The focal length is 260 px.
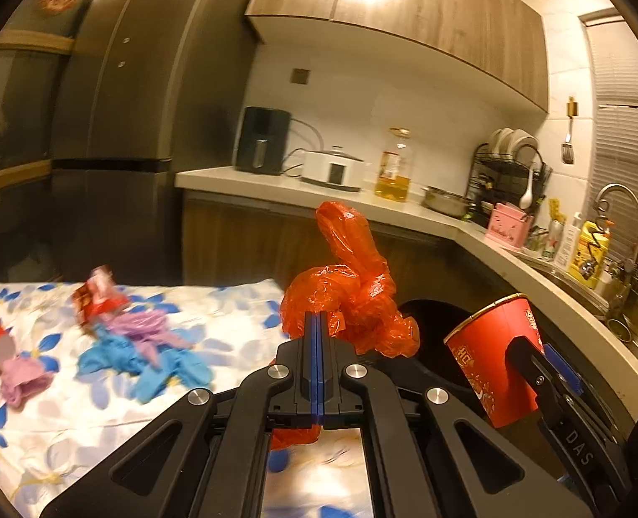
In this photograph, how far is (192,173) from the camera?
789mm

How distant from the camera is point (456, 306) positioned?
1.378 feet

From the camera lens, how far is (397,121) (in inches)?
46.66

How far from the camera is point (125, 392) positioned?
19.7cm

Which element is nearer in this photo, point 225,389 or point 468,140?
point 225,389

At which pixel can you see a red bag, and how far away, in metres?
(347, 302), 0.149 metres

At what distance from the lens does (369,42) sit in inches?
33.85

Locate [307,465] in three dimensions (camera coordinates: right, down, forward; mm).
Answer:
(-10, 200, 193)

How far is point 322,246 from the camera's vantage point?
33.73 inches

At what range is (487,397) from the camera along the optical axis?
0.131 m

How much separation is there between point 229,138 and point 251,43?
21.25 inches

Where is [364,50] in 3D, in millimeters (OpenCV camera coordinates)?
(226, -1028, 956)

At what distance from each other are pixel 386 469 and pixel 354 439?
0.249m

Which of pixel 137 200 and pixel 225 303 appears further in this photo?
pixel 137 200

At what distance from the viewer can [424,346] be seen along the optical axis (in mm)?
448

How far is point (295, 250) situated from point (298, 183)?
26.5cm

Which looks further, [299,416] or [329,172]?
[329,172]

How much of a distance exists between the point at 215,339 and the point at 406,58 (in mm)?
1361
